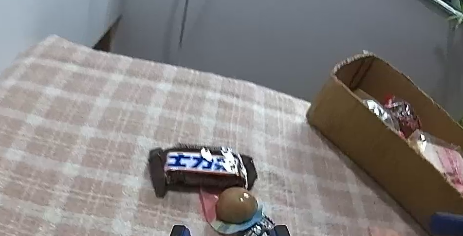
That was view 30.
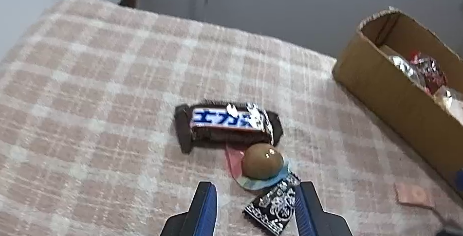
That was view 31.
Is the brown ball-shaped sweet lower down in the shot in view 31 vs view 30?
no

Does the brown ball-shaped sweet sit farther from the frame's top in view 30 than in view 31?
yes

